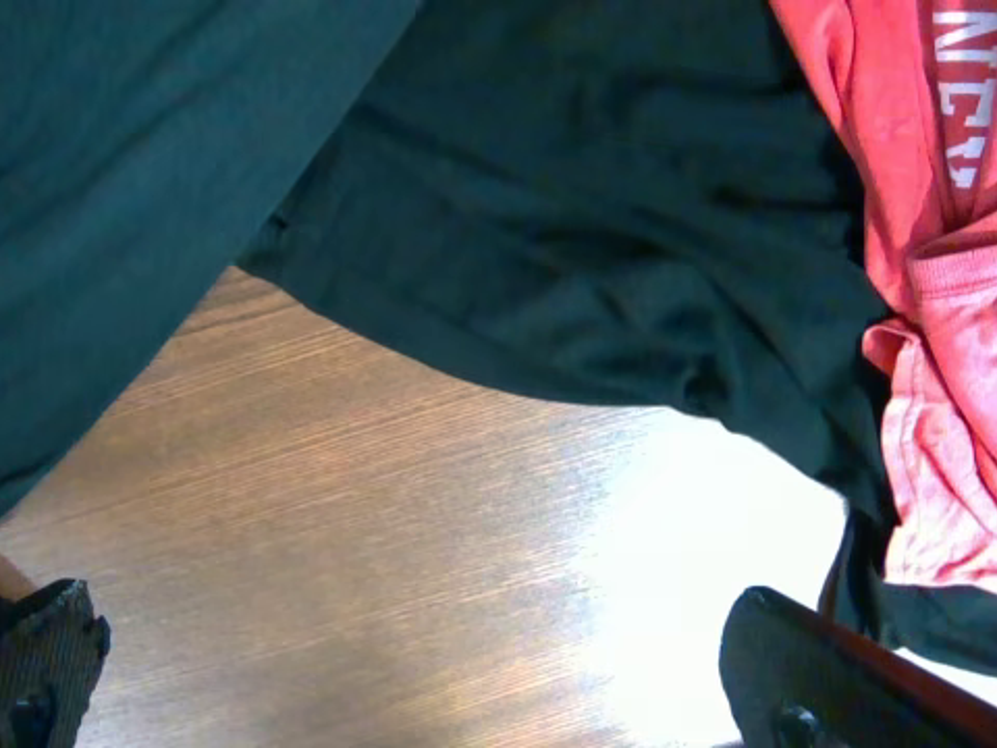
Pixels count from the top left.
Is the dark cloth @ (30, 156) located at the right of the gripper, in this picture? No
Let me know the depth of the dark cloth @ (30, 156). Roughly is fine. 0.34 metres
